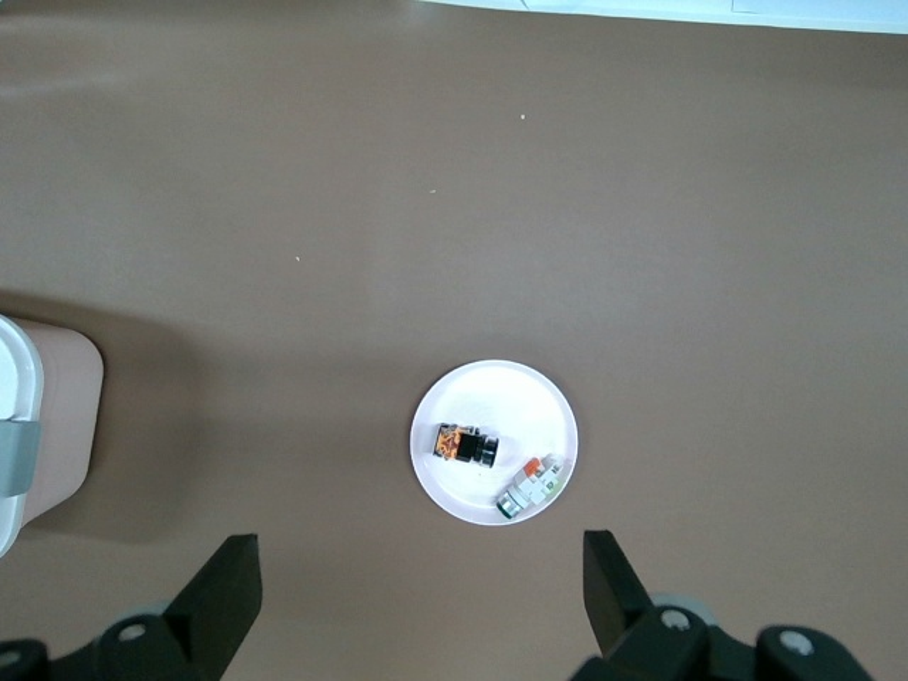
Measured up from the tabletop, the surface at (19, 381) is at 0.151 m.
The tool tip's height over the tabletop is 0.454 m.
